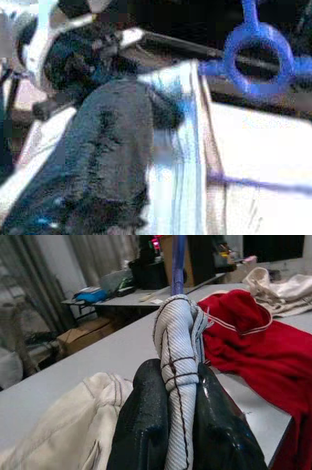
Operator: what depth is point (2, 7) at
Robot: 353 millimeters
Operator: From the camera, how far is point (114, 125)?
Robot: 78 millimeters
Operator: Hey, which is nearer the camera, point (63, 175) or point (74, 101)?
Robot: point (63, 175)
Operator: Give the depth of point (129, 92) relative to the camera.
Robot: 91 millimeters
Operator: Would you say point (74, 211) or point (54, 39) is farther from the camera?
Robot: point (54, 39)
